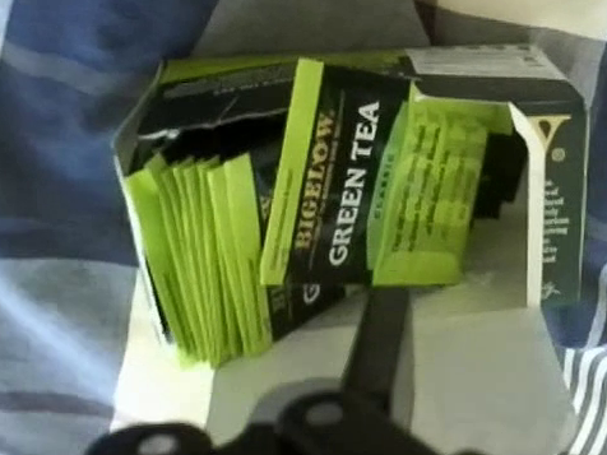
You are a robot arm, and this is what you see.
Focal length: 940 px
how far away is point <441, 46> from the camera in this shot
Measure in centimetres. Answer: About 33.9 centimetres.
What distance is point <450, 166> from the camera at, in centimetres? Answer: Looks like 29.3 centimetres.
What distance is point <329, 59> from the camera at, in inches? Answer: Somewhere near 12.6 inches.
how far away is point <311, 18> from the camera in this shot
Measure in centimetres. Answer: 32.2 centimetres or so.
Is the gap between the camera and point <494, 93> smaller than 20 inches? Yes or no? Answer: yes
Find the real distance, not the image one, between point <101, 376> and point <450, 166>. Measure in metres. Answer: Roughly 0.188 metres.
